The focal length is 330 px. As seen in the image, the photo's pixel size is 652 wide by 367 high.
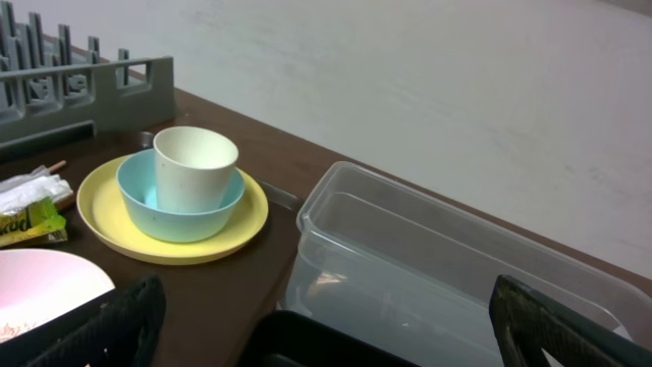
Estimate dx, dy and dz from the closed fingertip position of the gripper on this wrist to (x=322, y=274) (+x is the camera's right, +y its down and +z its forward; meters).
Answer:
(0.000, 0.035, 0.155)

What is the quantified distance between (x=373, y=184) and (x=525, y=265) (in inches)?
6.80

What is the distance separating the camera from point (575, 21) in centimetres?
45.9

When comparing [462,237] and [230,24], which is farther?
[230,24]

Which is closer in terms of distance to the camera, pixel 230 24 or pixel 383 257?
pixel 383 257

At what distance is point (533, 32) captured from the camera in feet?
1.561

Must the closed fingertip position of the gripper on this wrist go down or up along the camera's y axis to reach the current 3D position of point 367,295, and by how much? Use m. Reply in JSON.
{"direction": "down", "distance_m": 0.049}

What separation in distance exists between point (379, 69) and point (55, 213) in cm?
47.2

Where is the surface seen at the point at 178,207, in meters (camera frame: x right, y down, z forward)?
(-0.131, 0.023, 0.299)

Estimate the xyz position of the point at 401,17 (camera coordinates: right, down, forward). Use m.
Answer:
(0.122, -0.254, 0.510)

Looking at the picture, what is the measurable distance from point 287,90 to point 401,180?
267mm

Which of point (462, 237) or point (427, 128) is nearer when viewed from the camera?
point (462, 237)

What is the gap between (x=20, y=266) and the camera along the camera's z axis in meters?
0.208

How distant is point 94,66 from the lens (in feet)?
1.227

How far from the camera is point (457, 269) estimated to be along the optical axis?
36.1 cm

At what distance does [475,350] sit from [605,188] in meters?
0.479

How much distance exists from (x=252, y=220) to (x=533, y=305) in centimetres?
31.6

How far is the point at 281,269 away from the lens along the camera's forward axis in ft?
1.076

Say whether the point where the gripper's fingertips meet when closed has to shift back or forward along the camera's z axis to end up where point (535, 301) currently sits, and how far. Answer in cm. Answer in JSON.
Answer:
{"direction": "back", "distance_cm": 1.8}

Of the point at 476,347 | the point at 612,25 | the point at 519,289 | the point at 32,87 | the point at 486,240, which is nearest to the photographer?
the point at 519,289

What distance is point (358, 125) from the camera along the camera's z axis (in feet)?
1.961

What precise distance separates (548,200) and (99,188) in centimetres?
66.0

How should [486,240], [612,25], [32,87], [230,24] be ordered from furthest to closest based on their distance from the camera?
[230,24]
[612,25]
[32,87]
[486,240]

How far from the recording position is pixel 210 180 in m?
0.290

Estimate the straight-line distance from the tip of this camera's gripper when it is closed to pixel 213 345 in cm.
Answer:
19.1

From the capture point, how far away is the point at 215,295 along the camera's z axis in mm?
281

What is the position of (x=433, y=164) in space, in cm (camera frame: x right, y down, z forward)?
(19.8, -3.1, 59.3)
